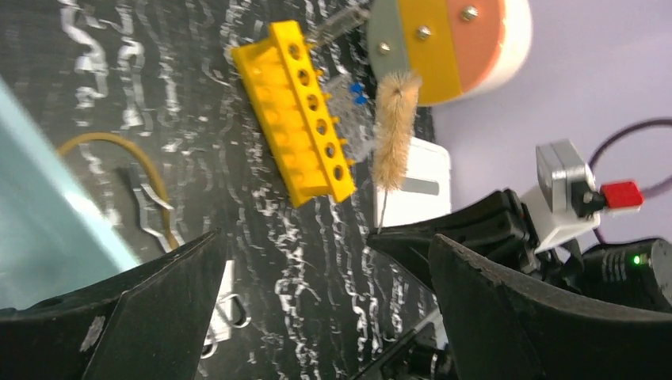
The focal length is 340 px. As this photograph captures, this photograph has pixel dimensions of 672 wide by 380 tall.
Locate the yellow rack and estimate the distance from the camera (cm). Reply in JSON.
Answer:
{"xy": [305, 119], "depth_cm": 41.9}

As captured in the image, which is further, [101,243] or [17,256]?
[17,256]

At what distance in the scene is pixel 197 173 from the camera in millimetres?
407

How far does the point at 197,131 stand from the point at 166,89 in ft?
0.189

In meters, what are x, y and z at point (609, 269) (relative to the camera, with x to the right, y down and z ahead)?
(0.213, 0.058, 0.258)

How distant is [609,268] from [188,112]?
1.430 feet

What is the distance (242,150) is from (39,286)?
25.2cm

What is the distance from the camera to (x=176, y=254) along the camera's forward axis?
110 mm

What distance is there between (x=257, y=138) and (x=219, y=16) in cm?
16.4

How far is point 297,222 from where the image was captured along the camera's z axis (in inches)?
20.26

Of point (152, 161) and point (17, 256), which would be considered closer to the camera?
point (17, 256)

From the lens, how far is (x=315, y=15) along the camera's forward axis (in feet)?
1.864

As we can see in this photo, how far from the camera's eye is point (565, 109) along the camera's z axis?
2.246 feet

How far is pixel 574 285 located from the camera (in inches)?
10.93

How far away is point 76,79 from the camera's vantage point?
1.071 ft

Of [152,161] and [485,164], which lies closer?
[152,161]

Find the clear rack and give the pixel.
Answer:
[346,115]

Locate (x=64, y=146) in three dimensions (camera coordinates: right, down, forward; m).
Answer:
(-0.248, -0.044, 0.316)

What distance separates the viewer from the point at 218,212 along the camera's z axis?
1.390 ft
